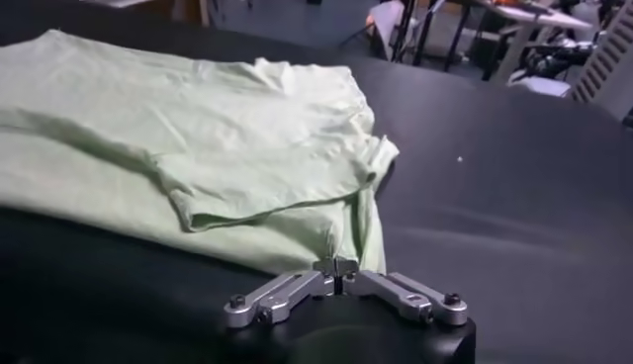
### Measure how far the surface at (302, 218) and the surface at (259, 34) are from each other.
347.0 cm.

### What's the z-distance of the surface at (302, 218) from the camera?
26.7 cm.

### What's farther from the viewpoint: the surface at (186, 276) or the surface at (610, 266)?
The surface at (610, 266).

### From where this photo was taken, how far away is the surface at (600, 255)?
30.4 cm.

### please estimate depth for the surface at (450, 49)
312.6 cm.

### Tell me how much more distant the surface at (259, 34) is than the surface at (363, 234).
303.0 cm.

